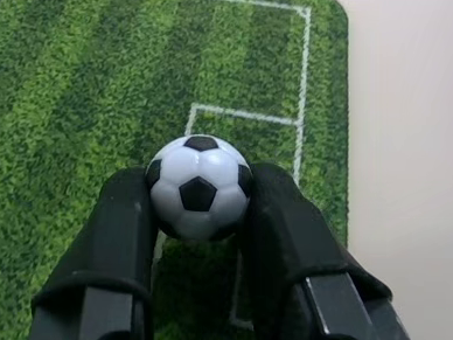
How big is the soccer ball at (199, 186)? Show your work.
Physical span ~ 2.0 cm
Endpoints: (199, 136), (199, 240)
Span in the image = 240 - 136 = 104 px
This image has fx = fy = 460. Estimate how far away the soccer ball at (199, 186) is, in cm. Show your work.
Depth = focal length * physical span / span in the image = 460 * 2.0 / 104 = 8.8 cm
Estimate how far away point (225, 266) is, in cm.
10.7
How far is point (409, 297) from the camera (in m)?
0.104
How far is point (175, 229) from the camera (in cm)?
8.8
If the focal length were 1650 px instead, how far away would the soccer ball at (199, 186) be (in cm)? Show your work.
Depth = focal length * physical span / span in the image = 1650 * 2.0 / 104 = 31.7 cm
